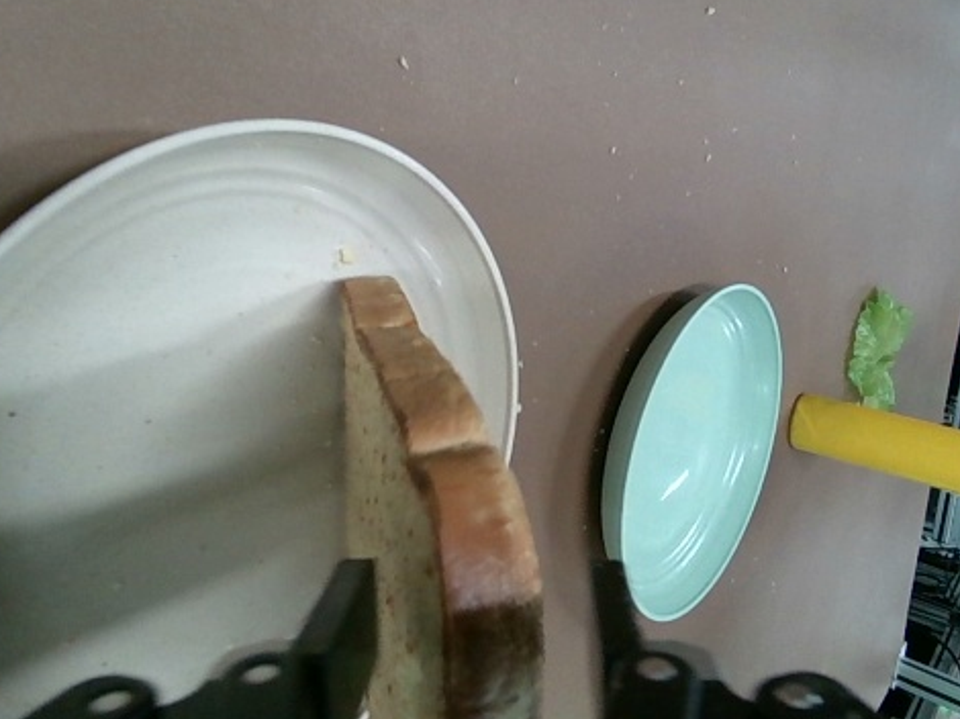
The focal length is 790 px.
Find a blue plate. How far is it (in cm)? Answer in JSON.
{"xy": [699, 407], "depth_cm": 49.4}
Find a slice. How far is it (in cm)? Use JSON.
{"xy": [436, 509], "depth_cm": 14.5}
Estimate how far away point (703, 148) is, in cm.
45.3
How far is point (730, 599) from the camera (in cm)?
63.2
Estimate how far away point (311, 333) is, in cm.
24.5
